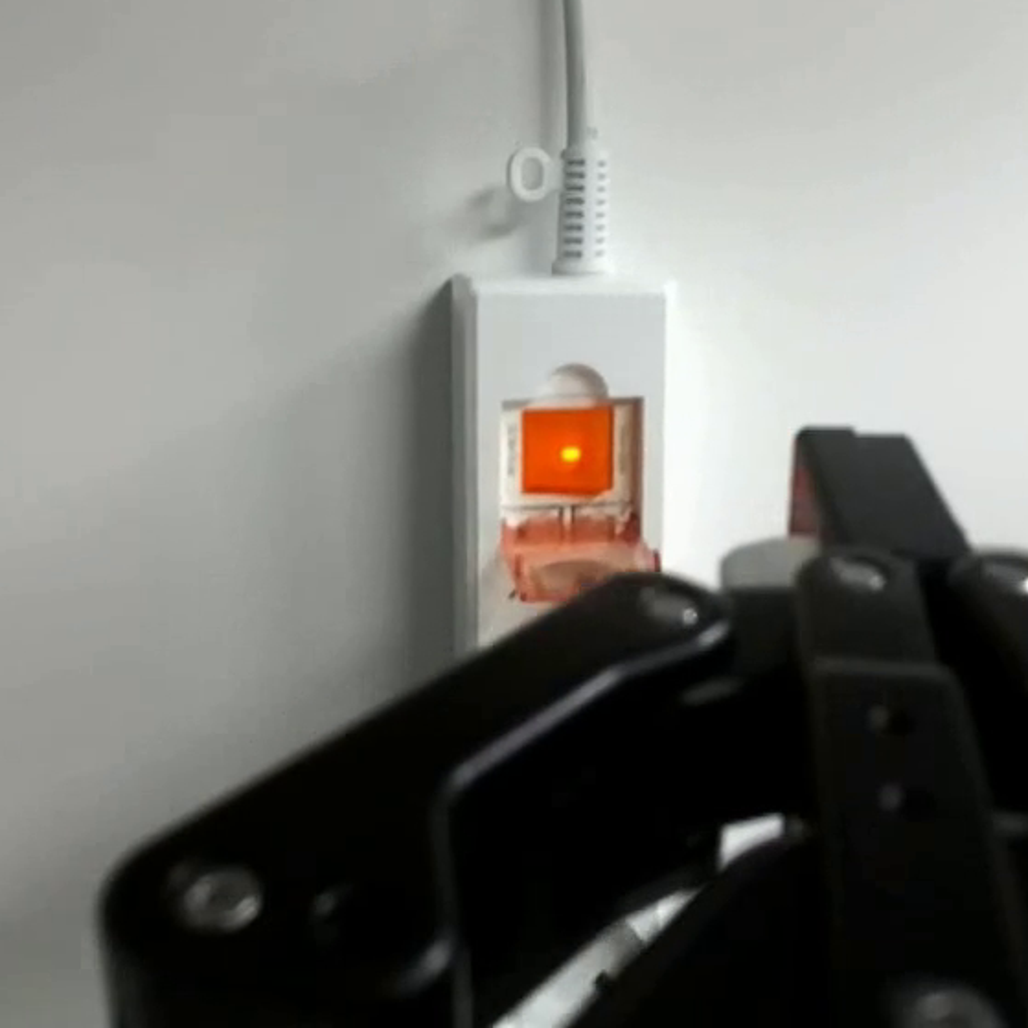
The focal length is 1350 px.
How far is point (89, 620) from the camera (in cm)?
32.5
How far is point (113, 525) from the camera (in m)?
0.323
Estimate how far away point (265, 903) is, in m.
0.085
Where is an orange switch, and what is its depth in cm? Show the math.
Pixel: (565, 433)
Edges: (521, 452), (613, 452)
Size in pixels = 613 - 521 = 92 px
True size ≈ 2.2 cm
Depth = focal length * true size / size in pixels = 1350 * 2.2 / 92 = 32.3 cm
